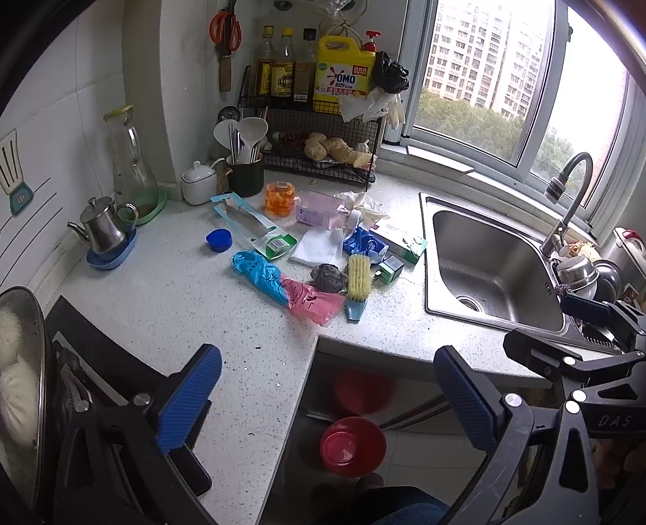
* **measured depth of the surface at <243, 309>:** 34.4 cm
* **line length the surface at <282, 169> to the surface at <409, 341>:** 55.8 cm
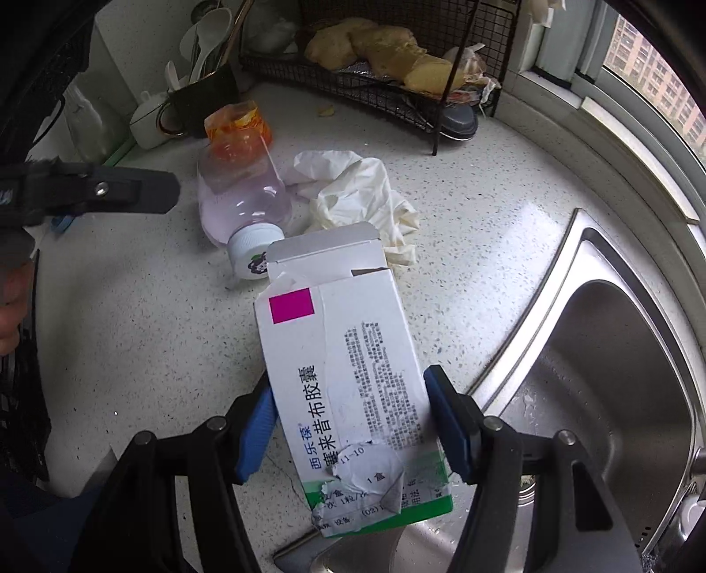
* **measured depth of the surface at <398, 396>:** 9.0 cm
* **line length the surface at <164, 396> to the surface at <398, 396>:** 18.0 cm
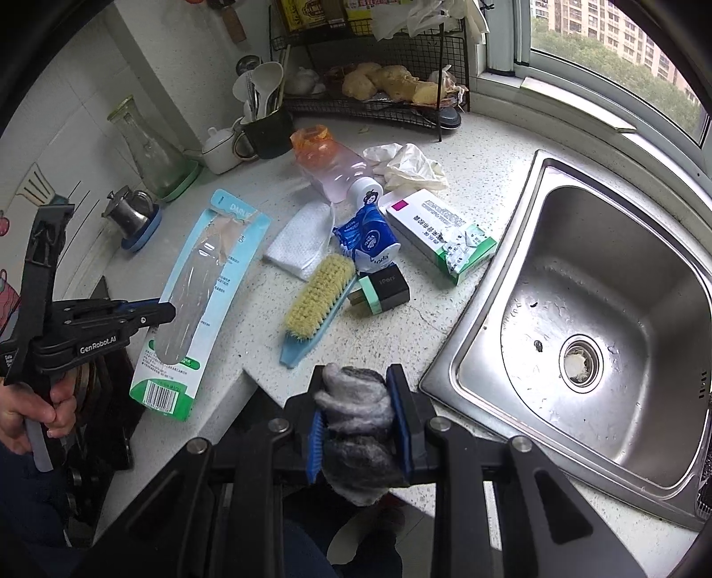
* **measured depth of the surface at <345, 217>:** 31.5 cm
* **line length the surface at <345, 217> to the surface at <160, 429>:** 35.9 cm
